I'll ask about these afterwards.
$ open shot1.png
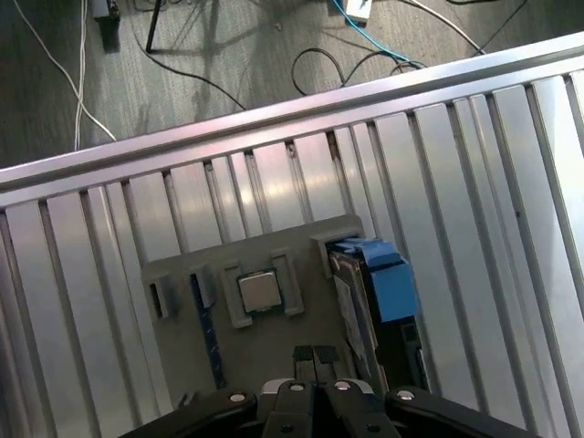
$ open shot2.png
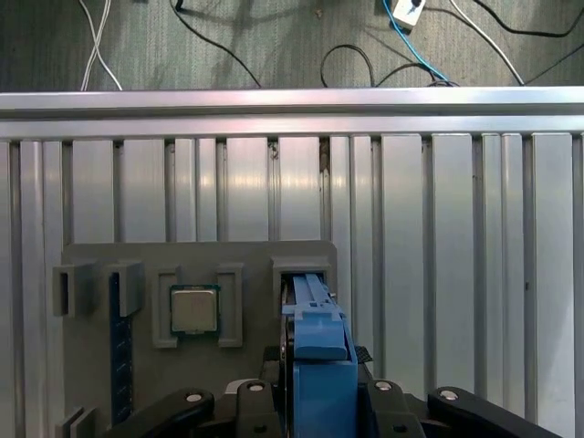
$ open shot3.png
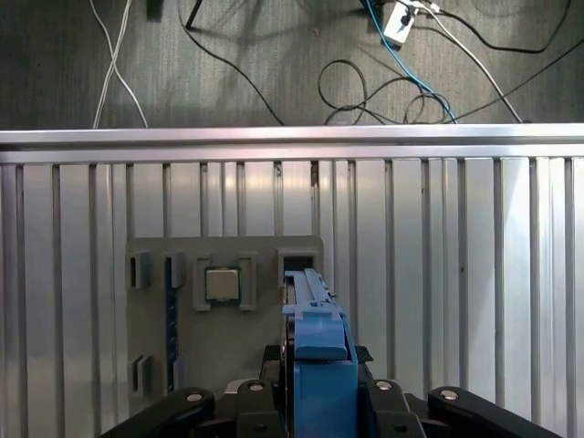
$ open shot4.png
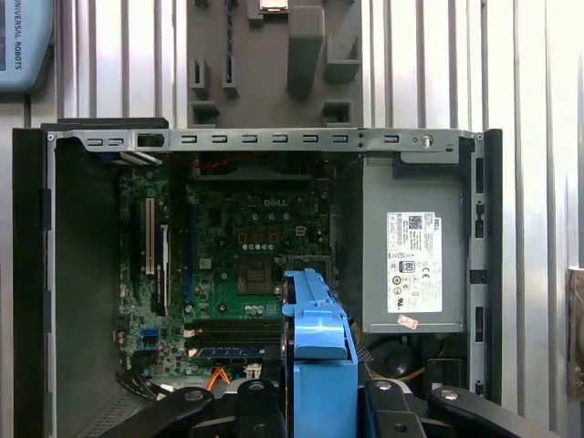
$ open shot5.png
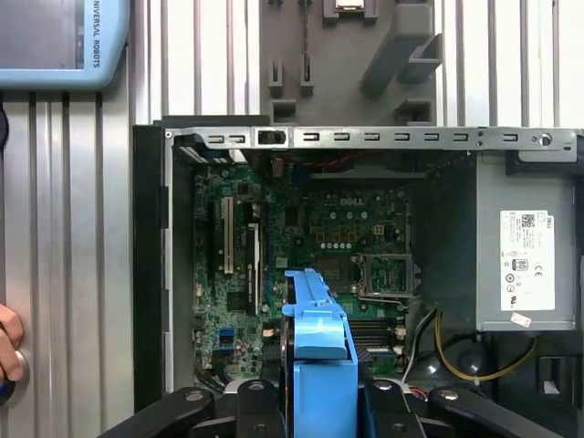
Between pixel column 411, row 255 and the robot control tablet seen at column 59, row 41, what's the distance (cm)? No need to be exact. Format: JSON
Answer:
{"estimate_cm": 46}
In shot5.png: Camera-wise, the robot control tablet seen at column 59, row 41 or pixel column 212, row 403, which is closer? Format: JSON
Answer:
{"estimate": "pixel column 212, row 403"}
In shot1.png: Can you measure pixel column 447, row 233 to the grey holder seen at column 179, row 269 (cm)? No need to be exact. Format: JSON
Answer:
{"estimate_cm": 25}
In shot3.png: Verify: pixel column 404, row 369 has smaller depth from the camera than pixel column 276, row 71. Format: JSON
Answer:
{"estimate": true}
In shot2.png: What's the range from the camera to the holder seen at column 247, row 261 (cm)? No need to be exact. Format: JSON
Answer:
{"estimate_cm": 27}
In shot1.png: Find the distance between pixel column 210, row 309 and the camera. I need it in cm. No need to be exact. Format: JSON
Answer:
{"estimate_cm": 33}
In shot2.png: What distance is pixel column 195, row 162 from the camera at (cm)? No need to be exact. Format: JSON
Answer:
{"estimate_cm": 28}
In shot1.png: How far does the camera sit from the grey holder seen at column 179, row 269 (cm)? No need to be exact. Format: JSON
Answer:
{"estimate_cm": 33}
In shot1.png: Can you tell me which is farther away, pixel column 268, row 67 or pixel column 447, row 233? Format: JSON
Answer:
{"estimate": "pixel column 268, row 67"}
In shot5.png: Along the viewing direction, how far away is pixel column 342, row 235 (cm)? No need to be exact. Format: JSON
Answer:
{"estimate_cm": 42}
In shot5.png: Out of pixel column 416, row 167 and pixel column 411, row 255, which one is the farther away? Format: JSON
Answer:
{"estimate": "pixel column 411, row 255"}
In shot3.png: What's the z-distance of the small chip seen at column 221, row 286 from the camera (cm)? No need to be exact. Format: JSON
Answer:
{"estimate_cm": 37}
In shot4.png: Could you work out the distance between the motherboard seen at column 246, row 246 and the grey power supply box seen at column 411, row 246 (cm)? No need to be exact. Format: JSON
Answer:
{"estimate_cm": 19}
